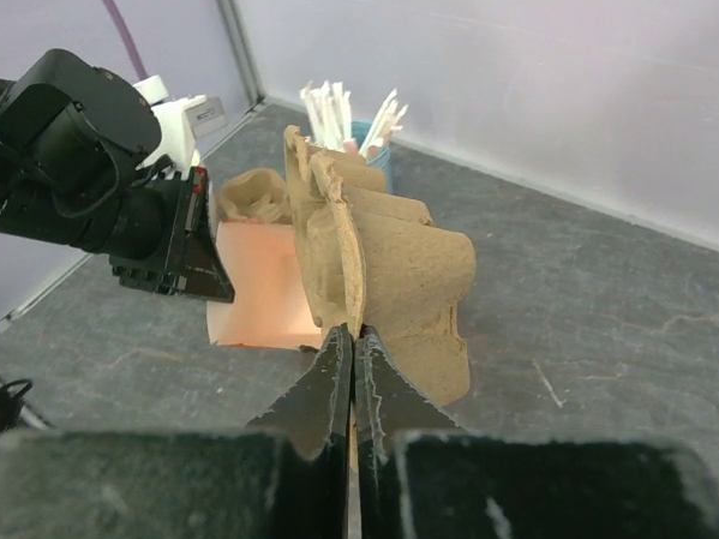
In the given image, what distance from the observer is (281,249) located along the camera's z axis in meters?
0.49

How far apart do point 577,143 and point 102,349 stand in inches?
30.15

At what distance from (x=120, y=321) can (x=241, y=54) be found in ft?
1.97

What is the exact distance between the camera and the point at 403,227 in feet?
0.52

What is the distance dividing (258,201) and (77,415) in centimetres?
41.1

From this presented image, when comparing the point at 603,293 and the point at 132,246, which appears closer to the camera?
the point at 132,246

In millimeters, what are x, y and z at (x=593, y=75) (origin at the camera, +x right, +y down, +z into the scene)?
(314, -261, 697)

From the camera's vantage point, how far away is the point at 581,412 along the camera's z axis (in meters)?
0.61

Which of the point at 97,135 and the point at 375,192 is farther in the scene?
the point at 97,135

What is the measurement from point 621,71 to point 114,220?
64.0cm

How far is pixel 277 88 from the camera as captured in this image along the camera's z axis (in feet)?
3.60

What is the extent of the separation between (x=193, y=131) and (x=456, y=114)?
576 millimetres

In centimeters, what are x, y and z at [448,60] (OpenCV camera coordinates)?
(13.9, -32.6, 81.3)

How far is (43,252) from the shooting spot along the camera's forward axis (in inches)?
35.18

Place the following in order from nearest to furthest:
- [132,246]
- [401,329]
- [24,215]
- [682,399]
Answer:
1. [401,329]
2. [24,215]
3. [132,246]
4. [682,399]

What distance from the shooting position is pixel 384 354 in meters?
0.11

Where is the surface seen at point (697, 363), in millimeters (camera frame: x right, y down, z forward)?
(417, 116, 633)

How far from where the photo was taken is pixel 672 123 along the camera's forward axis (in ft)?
2.23

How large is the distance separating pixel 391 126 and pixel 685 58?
1.184 feet

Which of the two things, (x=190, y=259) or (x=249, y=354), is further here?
(x=249, y=354)

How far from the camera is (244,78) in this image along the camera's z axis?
3.618 feet

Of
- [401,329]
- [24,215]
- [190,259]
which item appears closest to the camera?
[401,329]

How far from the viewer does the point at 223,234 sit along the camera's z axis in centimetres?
47.5
